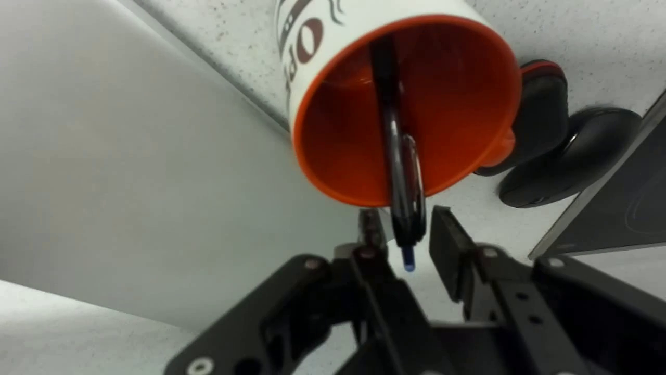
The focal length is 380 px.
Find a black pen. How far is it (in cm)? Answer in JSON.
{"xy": [402, 188], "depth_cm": 15.4}
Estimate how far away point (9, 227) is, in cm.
24.5
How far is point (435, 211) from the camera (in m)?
0.168
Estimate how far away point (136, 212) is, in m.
0.257
